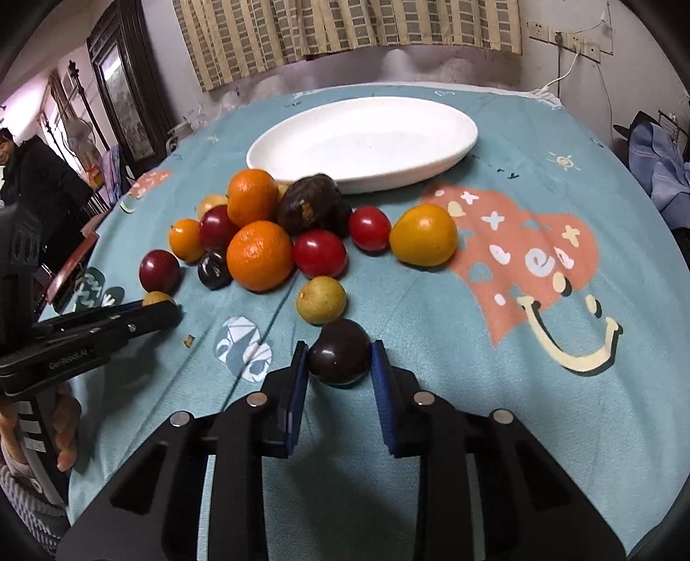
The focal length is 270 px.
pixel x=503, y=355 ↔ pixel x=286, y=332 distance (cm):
11.6
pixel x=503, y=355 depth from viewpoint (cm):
10.8
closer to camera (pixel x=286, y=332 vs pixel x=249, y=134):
pixel x=286, y=332
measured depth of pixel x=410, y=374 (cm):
9.2
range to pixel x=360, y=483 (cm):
8.9
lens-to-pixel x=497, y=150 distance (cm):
22.6
